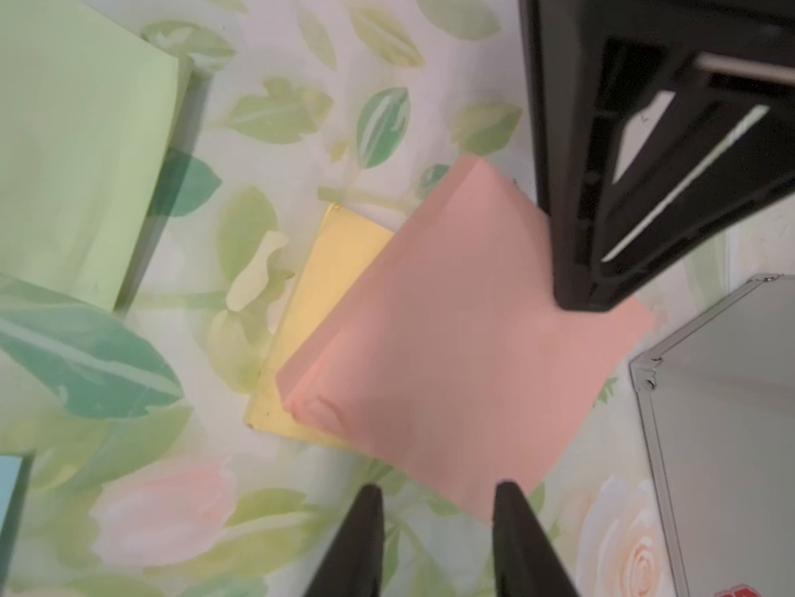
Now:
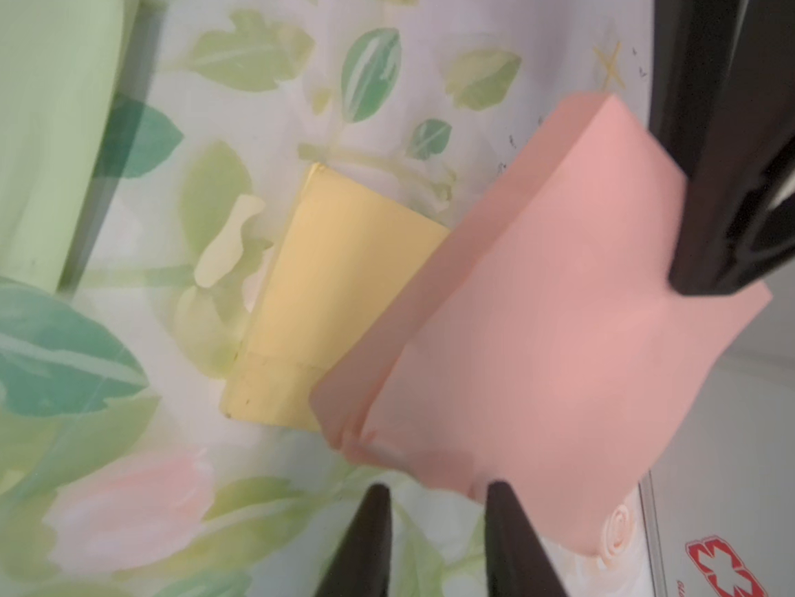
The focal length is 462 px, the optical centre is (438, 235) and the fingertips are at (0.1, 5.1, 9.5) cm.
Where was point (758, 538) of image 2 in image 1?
[788, 586]
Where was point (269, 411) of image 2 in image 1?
[287, 424]
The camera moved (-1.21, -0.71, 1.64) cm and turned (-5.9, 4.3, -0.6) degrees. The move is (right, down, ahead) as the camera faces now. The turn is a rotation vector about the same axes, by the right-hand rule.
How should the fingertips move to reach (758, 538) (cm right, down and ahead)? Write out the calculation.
In image 1: (788, 586)
Lens distortion: small
Corrected for the turn = (788, 586) rotated by (5.9, -4.3, 0.6) degrees = (713, 505)
Disparity in x = 713 − 758 = -45 px
Pixels from centre = 713 − 438 = 275 px
Depth = (focal length × move right − pixels from centre × move ahead) / disparity = (462 × (-1.21) − 275 × 1.64) / (-45) = (-559.02 − 451) / (-45) = -1010.02 / (-45) = 22.4 cm
Right of the camera ≈ 15.6 cm
Down from the camera ≈ 13.7 cm
Offset = (right, down, depth) − fingertips = (15.6, 13.7, 22.4) − (0.1, 5.1, 9.5) = (15.5, 8.6, 12.9) cm
Between the fingers? no
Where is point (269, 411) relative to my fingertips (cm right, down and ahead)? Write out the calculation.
In image 1: (287, 424)
Lens distortion: small
Corrected for the turn = (287, 424) rotated by (5.9, -4.3, 0.6) degrees = (252, 373)
Disparity in y = 373 − 411 = -38 px
Pixels from centre = 373 − 235 = 138 px
Depth = (focal length × move down − pixels from centre × move ahead) / disparity = (462 × (-0.71) − 138 × 1.64) / (-38) = (-328.02 − 226.32) / (-38) = -554.34 / (-38) = 14.6 cm
Right of the camera ≈ -5.3 cm
Down from the camera ≈ 5.2 cm
Offset = (right, down, depth) − fingertips = (-5.3, 5.2, 14.6) − (0.1, 5.1, 9.5) = (-5.4, 0.1, 5.1) cm
Between the fingers? no
